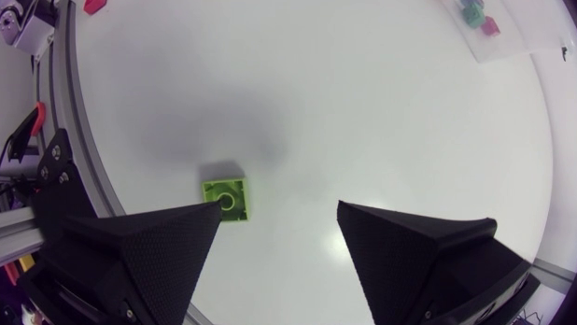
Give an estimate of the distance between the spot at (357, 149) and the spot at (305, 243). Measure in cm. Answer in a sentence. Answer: The spot at (305, 243) lies at a distance from the spot at (357, 149) of about 9.1 cm.
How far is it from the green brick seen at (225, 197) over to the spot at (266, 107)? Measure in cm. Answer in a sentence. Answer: A straight line from the green brick seen at (225, 197) to the spot at (266, 107) would be 7.7 cm long.
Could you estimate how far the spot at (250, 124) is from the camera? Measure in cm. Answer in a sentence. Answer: In this image, the depth of the spot at (250, 124) is roughly 16.7 cm.
